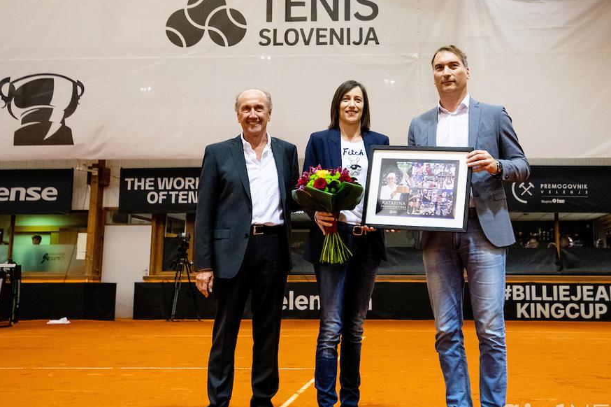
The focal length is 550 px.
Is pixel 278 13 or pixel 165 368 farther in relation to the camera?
pixel 278 13

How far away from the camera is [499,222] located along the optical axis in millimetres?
2202

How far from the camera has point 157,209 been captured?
9.82 metres

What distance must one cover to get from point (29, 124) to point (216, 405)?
664cm

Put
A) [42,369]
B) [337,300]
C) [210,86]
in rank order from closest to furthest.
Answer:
[337,300] < [42,369] < [210,86]

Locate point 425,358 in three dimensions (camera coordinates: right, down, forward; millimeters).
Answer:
(958, 1238, 4375)

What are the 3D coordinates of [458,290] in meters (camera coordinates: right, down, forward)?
(0.64, 0.36, 2.27)

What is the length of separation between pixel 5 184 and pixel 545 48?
29.8 feet

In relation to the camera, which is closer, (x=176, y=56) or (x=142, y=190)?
(x=176, y=56)

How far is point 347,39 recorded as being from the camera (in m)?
7.15

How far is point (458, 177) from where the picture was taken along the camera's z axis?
2194 mm

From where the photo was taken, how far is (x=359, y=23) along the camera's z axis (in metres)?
7.19

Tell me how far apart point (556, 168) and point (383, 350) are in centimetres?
594

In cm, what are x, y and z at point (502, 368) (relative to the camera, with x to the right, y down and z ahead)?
(77, 65, 214)

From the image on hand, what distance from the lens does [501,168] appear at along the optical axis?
2.17m

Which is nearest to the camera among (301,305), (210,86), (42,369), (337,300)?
(337,300)

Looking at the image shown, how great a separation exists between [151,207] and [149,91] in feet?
10.0

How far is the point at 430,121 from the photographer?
2.43 meters

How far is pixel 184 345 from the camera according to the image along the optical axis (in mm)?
5382

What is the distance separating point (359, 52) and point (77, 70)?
12.4ft

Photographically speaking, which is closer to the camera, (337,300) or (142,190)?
(337,300)

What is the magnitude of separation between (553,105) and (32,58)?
6.85 m

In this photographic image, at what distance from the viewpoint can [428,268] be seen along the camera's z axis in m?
2.32
